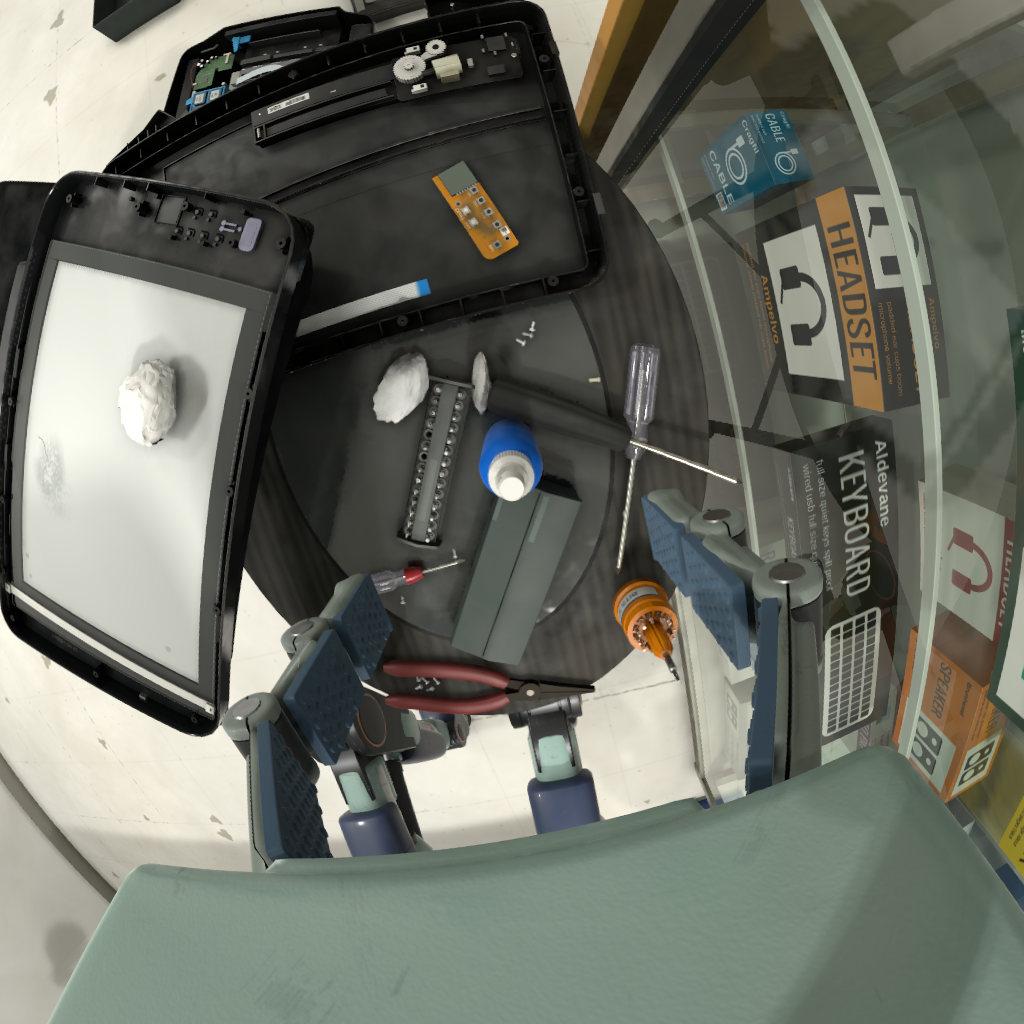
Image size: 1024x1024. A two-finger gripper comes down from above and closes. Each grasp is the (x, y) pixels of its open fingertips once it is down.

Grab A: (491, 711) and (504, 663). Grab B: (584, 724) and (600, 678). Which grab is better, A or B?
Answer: A

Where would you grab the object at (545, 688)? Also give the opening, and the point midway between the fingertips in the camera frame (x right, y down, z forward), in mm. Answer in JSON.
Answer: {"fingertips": [[474, 716], [486, 655]], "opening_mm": 79, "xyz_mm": [-32, 177, 506]}

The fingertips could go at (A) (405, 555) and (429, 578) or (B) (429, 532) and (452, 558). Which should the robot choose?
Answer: A

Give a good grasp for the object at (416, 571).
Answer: [[420, 554], [425, 587]]

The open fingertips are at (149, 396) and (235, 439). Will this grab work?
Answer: No

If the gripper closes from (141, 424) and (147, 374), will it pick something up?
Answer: No

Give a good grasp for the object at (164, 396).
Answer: [[120, 381], [198, 425]]

